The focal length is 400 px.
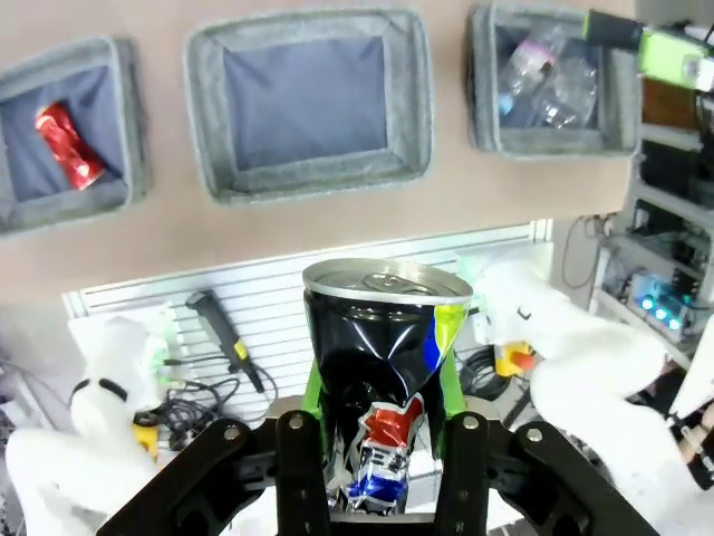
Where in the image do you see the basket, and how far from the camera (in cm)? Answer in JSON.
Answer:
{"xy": [126, 134], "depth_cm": 39.0}

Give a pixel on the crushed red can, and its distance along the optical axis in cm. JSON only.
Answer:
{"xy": [67, 144], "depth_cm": 40.0}

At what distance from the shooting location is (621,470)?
0.441 meters

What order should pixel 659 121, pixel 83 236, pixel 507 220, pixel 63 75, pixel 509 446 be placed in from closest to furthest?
pixel 509 446 < pixel 63 75 < pixel 83 236 < pixel 507 220 < pixel 659 121

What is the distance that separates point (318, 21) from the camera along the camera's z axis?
44.2cm

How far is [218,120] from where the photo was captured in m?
0.471

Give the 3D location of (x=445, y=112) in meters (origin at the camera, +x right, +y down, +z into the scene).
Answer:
(0.120, -0.230, 0.541)

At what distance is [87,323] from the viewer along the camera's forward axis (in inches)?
27.45

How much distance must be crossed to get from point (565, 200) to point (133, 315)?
84.1 centimetres

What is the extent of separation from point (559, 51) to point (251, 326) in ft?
2.421

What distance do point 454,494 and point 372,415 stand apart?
0.110 feet

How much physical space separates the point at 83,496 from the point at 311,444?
54.4 centimetres

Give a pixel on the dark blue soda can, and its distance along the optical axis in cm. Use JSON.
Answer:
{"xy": [374, 324], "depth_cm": 10.1}

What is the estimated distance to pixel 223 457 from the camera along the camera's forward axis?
0.092 metres

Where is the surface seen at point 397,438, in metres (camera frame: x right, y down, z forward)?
(0.010, 0.047, 0.110)

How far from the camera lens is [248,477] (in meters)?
0.099

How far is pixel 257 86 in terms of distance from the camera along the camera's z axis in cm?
47.0

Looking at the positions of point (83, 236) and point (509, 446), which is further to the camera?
point (83, 236)

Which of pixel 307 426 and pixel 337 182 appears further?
pixel 337 182

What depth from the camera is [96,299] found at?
689mm
